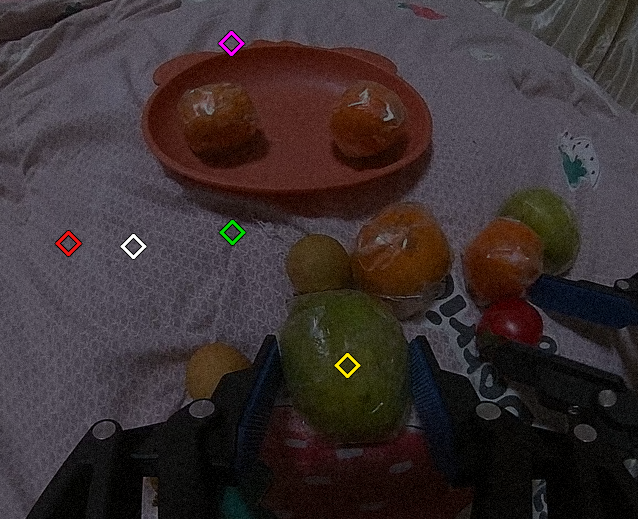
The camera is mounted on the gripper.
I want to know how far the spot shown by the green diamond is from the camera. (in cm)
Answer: 14
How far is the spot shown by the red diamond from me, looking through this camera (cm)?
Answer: 13
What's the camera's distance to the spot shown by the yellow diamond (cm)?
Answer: 9
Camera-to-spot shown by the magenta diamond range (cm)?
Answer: 22
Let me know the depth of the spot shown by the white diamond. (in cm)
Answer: 13
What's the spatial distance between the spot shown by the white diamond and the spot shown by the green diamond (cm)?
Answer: 5
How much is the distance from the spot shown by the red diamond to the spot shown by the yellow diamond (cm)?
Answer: 13
